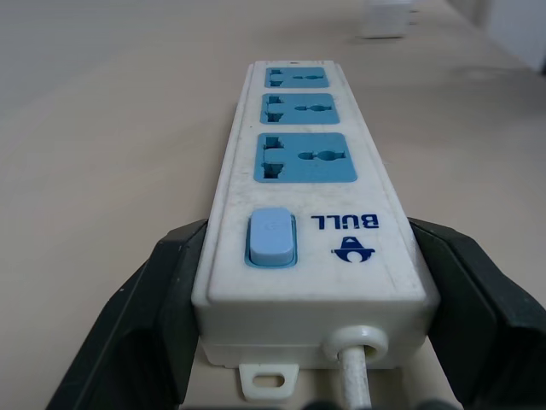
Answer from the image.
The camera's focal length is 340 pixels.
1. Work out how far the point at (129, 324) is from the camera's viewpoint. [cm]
6.1
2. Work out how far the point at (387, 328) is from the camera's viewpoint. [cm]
7.9
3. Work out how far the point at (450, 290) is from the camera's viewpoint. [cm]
7.2
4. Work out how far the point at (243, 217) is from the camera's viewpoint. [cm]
9.3
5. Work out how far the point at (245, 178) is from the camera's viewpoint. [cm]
10.8
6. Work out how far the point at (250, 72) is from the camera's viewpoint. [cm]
19.6
